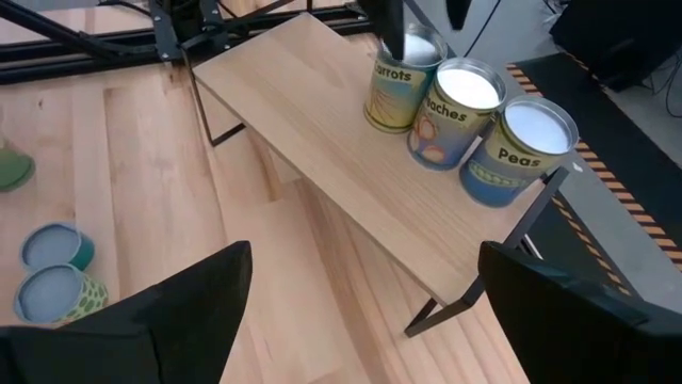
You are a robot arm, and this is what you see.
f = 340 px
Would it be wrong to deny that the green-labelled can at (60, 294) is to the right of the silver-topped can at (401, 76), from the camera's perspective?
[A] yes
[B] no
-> B
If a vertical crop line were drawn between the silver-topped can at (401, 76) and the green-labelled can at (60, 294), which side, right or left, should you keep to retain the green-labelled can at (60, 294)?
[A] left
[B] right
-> A
